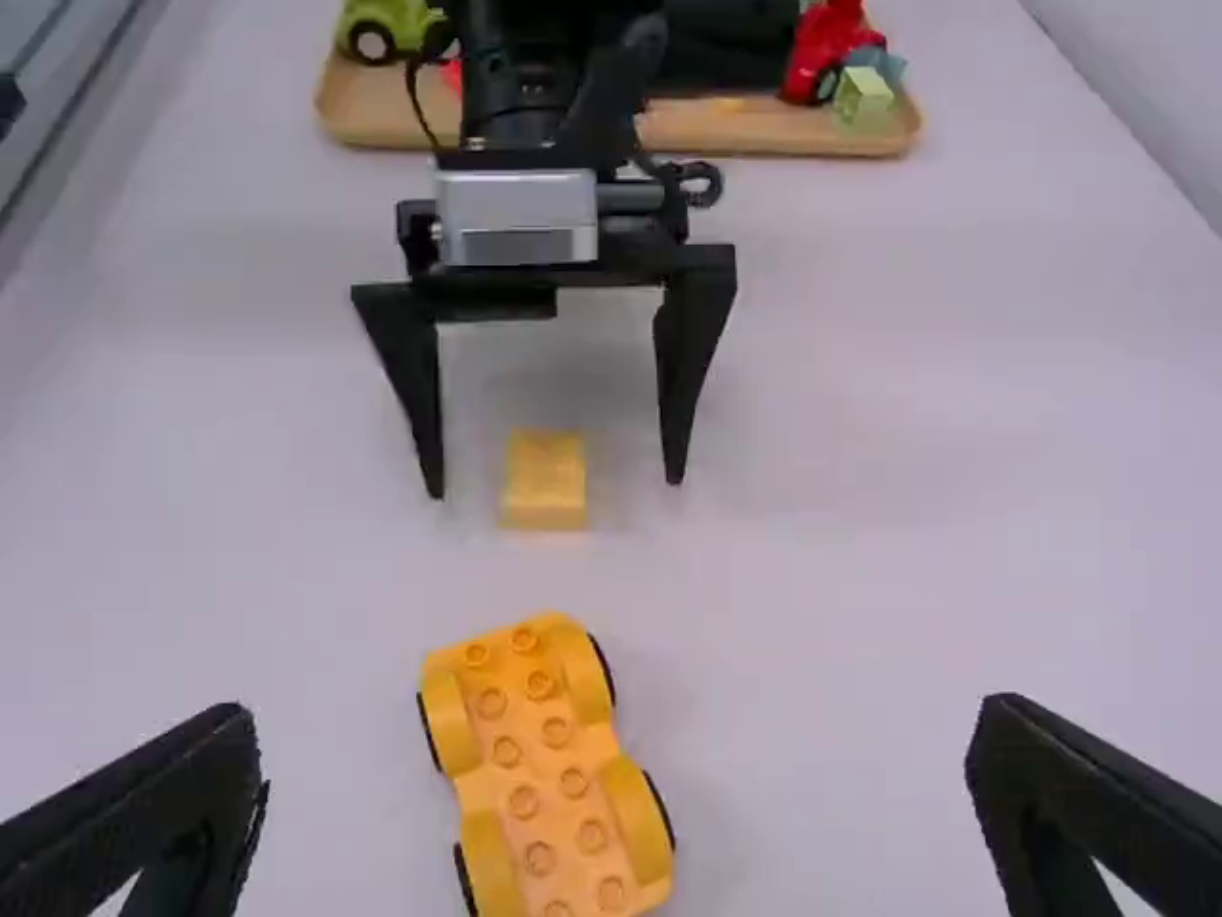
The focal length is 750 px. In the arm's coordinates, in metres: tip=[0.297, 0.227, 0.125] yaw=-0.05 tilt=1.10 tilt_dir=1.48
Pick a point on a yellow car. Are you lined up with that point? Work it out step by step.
Yellow car: pixel (566, 822)
Going straight down, the gripper lands at: (582, 897)
Gap right in the image ≈ -0.006 m
Gap up in the image ≈ 0.019 m
Image right, in the arm's axes = (cos(yaw), sin(yaw)) = (cos(-0.05), sin(-0.05)) = (0.999, -0.050)
Image up, in the arm's axes = (-sin(yaw), cos(yaw)) = (0.050, 0.999)
Move = gap right × image right + gap up × image up = -0.006 × (0.999, -0.050) + 0.019 × (0.050, 0.999) = (-0.005, 0.019) m
New position = tip + move = (0.297, 0.227) + (-0.005, 0.019) = (0.292, 0.246) m
Distance to move = √((-0.005)² + 0.019²) = 0.01965 m
Lined up (within 0.02 m)? 0.01965 < 0.02, so yes
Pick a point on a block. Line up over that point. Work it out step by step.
Block: pixel (545, 497)
Going straight down, the gripper lands at: (582, 897)
Gap right in the image ≈ -0.018 m
Gap up in the image ≈ 0.135 m
Image right, in the arm's axes = (cos(yaw), sin(yaw)) = (cos(-0.05), sin(-0.05)) = (0.999, -0.050)
Image up, in the arm's axes = (-sin(yaw), cos(yaw)) = (0.050, 0.999)
Move = gap right × image right + gap up × image up = -0.018 × (0.999, -0.050) + 0.135 × (0.050, 0.999) = (-0.011, 0.136) m
New position = tip + move = (0.297, 0.227) + (-0.011, 0.136) = (0.286, 0.363) m
Distance to move = √((-0.011)² + 0.136²) = 0.136 m
Already lined up (within 0.02 m)? 0.136 ≥ 0.02, so no
